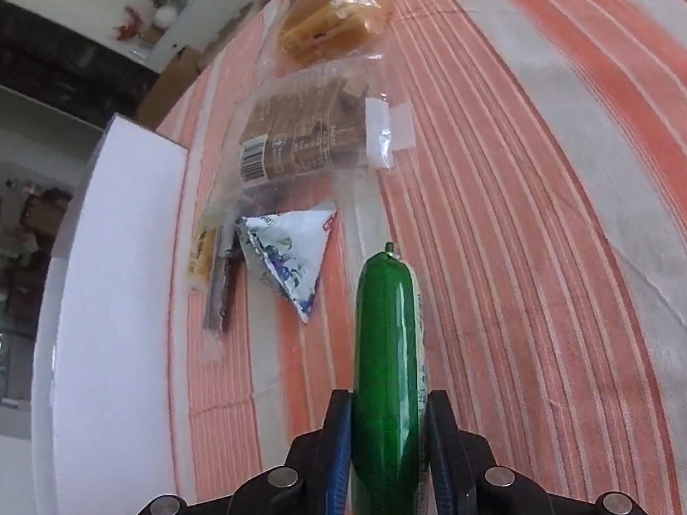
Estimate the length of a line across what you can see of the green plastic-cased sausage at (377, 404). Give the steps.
Physical size ≈ 2.0 cm
Endpoints: (352, 404), (425, 405)
Size in the image = √((425 - 352)² + (405 - 404)²) = 73 px
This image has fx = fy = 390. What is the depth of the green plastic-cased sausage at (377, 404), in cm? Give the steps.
Distance = focal length · physical size / size in the image = 390 · 2.0 / 73 = 10.7 cm
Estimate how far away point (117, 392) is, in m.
0.255
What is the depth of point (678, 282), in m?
0.089
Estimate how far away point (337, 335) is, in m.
0.161
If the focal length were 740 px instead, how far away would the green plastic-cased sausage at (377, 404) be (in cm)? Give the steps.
Distance = focal length · physical size / size in the image = 740 · 2.0 / 73 = 20.3 cm
